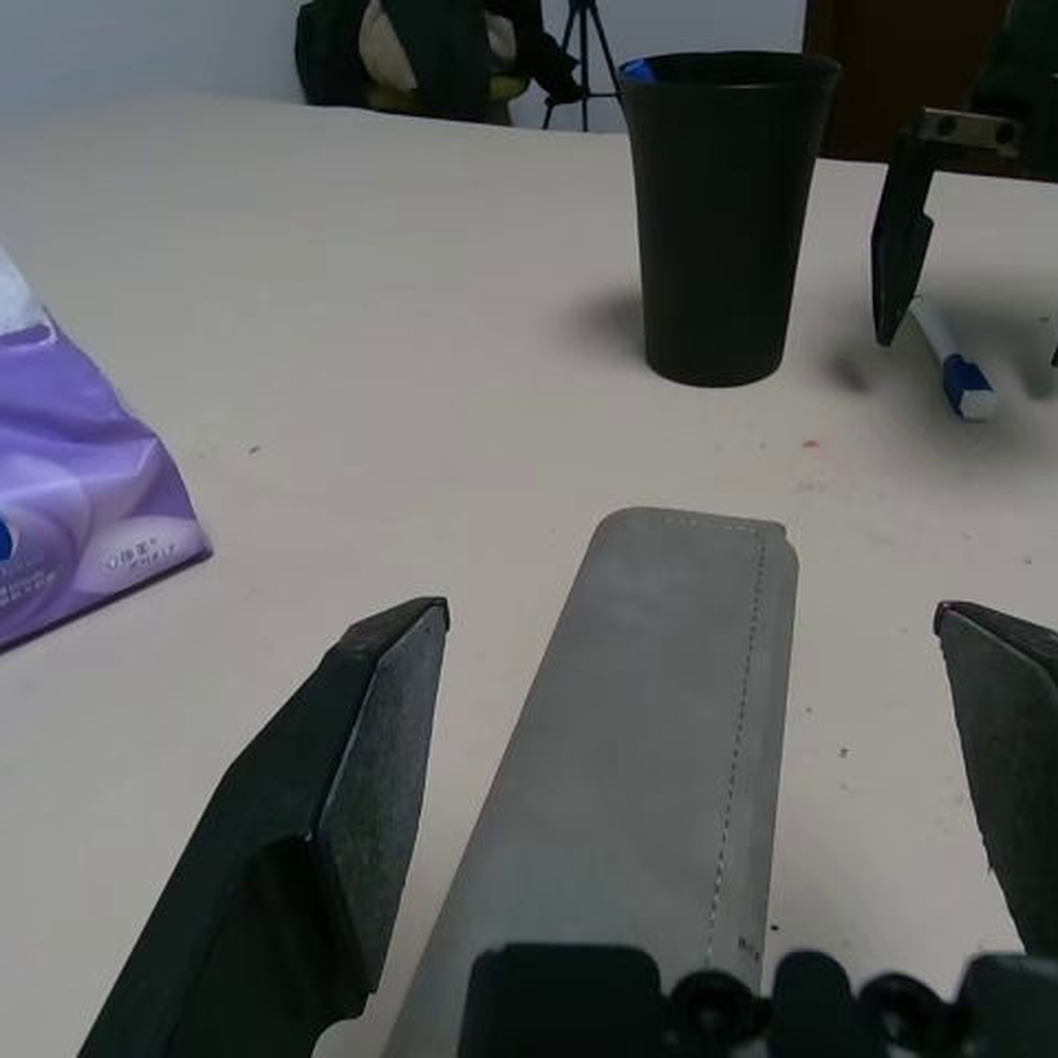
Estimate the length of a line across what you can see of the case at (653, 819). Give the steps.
Real size ≈ 6.1 cm
Opposite edges: (503, 758), (771, 867)
Size in pixels = √((771 − 503)² + (867 − 758)²) = 289 px
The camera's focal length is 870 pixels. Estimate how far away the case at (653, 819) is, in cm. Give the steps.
Depth = focal length × real size ÷ size in pixels = 870 × 6.1 ÷ 289 = 18.4 cm
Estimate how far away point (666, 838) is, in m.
0.17
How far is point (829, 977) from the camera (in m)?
0.06
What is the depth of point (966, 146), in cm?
29.5
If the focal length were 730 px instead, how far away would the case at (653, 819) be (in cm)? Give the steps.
Depth = focal length × real size ÷ size in pixels = 730 × 6.1 ÷ 289 = 15.4 cm
